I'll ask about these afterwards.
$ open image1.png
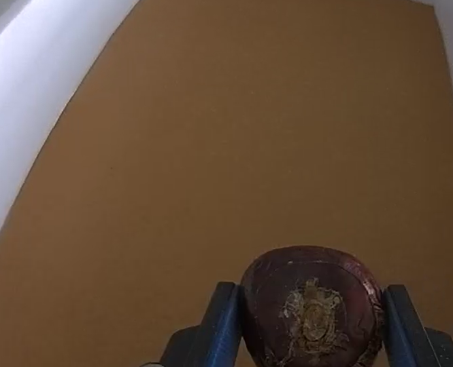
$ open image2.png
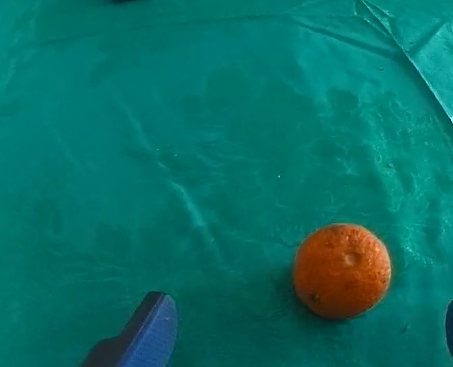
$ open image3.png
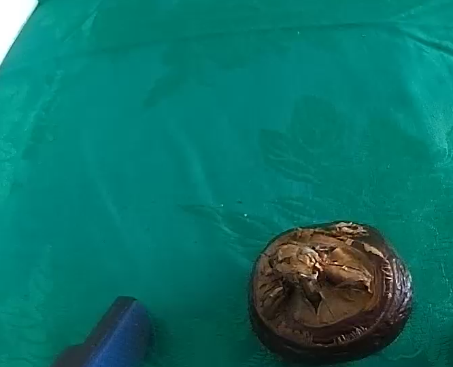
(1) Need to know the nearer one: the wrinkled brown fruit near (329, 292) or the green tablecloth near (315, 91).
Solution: the wrinkled brown fruit
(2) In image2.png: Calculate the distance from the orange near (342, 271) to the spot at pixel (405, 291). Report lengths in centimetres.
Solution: about 3.6cm
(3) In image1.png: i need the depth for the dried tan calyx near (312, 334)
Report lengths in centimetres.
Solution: about 10.3cm
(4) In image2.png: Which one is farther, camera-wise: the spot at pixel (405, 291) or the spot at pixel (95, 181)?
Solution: the spot at pixel (95, 181)
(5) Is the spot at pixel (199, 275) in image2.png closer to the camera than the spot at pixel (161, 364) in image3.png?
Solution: nope
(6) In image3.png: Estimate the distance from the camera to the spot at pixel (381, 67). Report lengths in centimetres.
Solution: about 17.3cm
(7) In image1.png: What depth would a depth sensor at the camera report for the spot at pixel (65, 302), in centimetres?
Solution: about 20.5cm
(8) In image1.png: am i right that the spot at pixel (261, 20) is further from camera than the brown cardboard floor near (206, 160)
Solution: yep
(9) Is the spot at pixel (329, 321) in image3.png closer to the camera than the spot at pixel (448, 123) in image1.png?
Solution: yep
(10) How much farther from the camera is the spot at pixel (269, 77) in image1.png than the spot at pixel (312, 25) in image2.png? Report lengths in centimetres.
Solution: 5.0cm
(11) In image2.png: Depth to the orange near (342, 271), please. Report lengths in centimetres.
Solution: about 12.3cm
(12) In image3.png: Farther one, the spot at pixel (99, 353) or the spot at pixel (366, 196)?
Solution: the spot at pixel (366, 196)
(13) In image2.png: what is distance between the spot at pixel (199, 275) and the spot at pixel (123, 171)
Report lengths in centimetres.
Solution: about 5.9cm
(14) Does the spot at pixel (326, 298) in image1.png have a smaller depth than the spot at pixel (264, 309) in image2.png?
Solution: yep
